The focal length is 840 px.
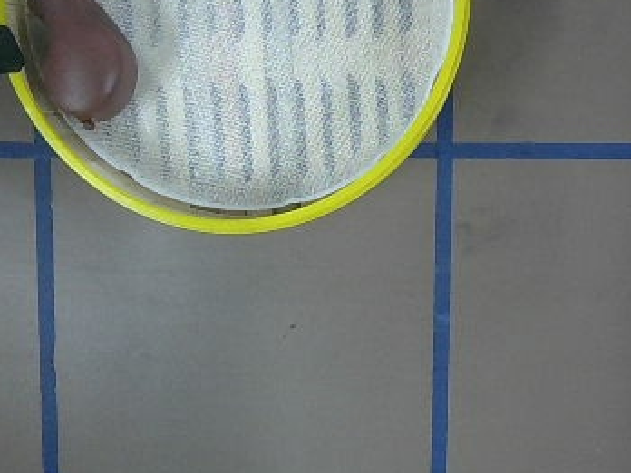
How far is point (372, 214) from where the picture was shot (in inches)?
20.15

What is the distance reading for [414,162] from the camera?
1.656 feet

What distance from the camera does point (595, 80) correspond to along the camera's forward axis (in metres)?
0.486

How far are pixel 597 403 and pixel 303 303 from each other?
19.4 centimetres

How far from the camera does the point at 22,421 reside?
552 millimetres

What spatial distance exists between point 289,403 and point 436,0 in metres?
0.265

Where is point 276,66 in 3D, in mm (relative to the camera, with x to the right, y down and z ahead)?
(-20, -86, 424)

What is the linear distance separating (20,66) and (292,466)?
0.292m

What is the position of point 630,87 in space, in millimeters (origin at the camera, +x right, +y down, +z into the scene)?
(189, -89, 485)

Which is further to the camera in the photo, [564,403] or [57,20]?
[564,403]

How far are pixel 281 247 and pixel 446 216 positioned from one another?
0.103m

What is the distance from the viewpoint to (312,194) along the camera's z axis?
43.0cm

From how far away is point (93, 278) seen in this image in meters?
0.534

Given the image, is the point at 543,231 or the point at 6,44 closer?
the point at 6,44

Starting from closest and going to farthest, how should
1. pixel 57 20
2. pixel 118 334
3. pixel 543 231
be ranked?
pixel 57 20, pixel 543 231, pixel 118 334

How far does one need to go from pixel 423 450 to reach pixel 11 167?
12.11 inches

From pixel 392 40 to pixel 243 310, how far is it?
0.656 feet

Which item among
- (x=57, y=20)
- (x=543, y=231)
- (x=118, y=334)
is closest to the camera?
(x=57, y=20)

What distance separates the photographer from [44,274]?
0.537 meters

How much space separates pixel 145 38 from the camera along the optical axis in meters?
0.427

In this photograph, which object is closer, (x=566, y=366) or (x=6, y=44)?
(x=6, y=44)

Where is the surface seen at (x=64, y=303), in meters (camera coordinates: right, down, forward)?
(-0.154, 0.041, 0.539)

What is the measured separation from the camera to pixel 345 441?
1.751 feet
